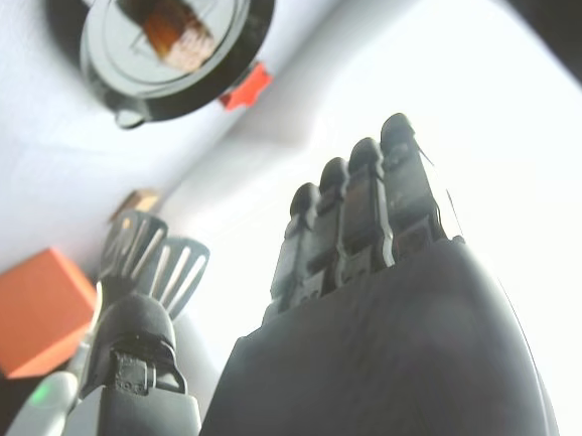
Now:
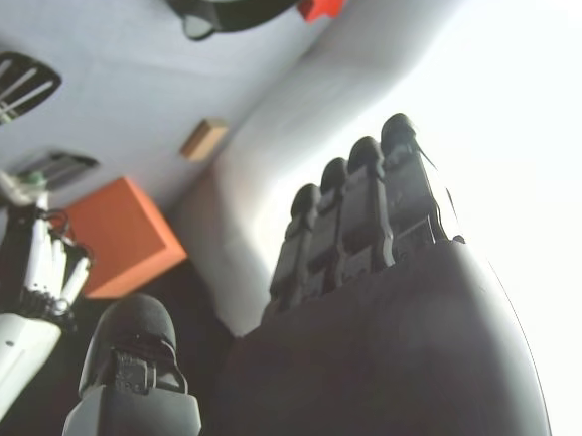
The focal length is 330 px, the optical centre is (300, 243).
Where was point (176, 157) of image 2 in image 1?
[106, 225]
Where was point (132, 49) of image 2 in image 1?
[65, 137]
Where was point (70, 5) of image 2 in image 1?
[10, 105]
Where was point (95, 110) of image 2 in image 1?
[25, 189]
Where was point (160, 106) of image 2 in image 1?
[91, 182]
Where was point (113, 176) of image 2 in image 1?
[34, 249]
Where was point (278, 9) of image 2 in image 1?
[203, 101]
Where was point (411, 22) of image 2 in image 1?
[314, 110]
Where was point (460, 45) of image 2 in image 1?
[353, 128]
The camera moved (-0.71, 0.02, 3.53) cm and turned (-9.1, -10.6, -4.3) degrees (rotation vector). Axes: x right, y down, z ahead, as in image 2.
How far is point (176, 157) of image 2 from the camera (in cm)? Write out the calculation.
In image 1: (106, 225)
Lens distortion: small
Without the rotation = (106, 225) rotated by (9.1, 10.6, 4.3) degrees = (181, 164)
Shift in y = 164 - 157 = 7 px, too small to triangulate
Depth by eye ≈ 39.8 cm
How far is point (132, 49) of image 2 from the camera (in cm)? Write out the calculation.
In image 1: (65, 137)
Lens distortion: small
Without the rotation = (65, 137) rotated by (9.1, 10.6, 4.3) degrees = (145, 76)
Shift in y = 76 - 49 = 27 px
Pixels from centre = 76 - 243 = -167 px
Depth = (focal length × move down - pixels from centre × move ahead) / shift = (330 × 0.02 - (-167) × 3.53) / 27 = (6.6 - (-589.51)) / 27 = 596.11 / 27 = 22.1 cm
